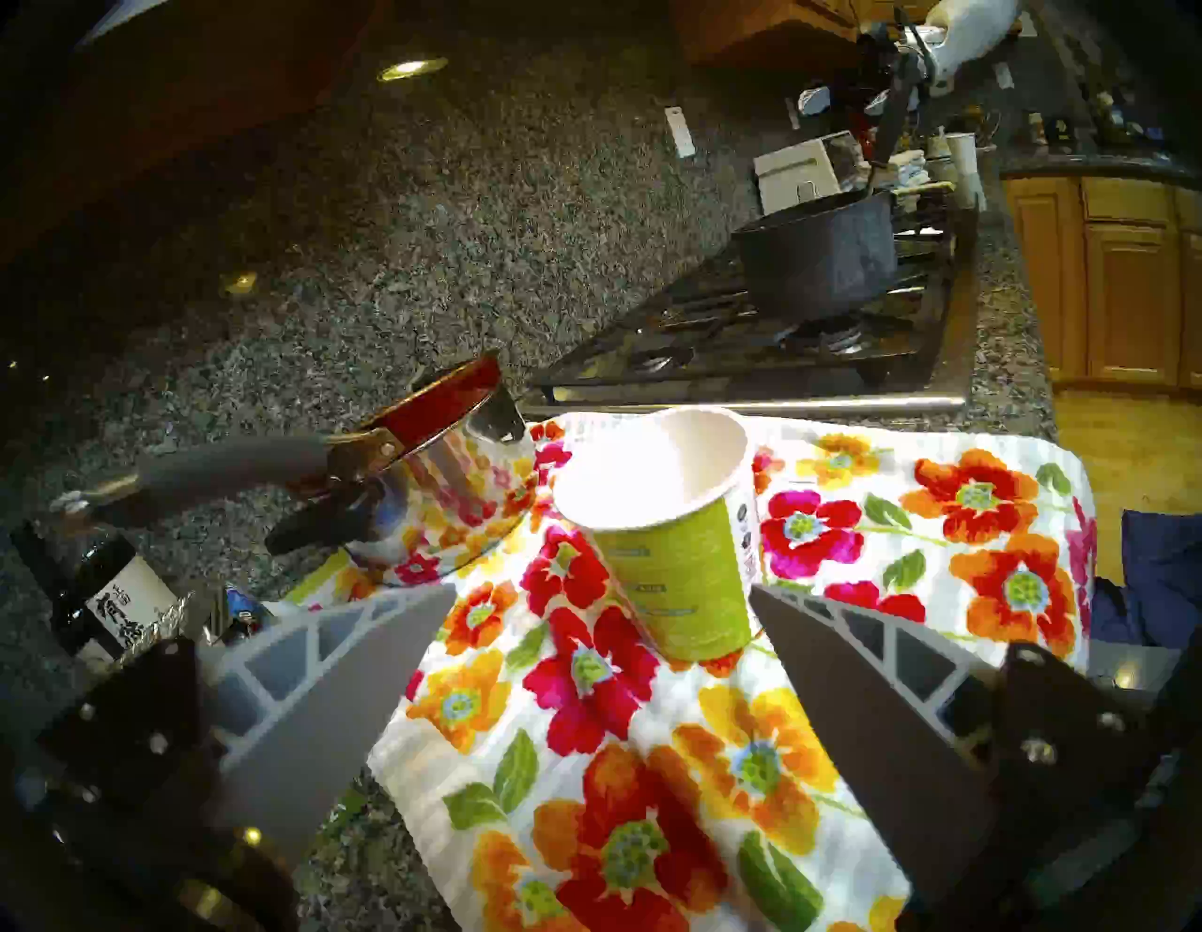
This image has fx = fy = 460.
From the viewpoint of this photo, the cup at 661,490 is 22.5 cm away.
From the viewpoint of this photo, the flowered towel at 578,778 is 17.9 cm away.
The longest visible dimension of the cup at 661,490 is 11.3 cm.
